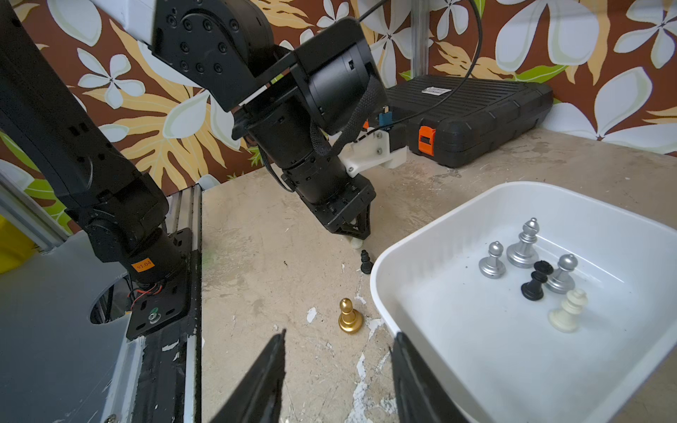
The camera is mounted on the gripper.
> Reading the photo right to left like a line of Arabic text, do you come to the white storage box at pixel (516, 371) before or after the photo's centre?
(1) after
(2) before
2
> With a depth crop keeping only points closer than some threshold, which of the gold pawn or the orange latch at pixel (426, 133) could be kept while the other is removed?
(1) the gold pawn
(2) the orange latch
1
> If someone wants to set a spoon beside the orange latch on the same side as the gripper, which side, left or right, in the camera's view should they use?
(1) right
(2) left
2
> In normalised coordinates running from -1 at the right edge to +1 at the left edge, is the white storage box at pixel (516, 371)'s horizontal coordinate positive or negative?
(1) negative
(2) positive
1
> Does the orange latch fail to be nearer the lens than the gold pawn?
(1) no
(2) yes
2
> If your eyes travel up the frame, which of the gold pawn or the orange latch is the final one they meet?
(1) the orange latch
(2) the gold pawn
1
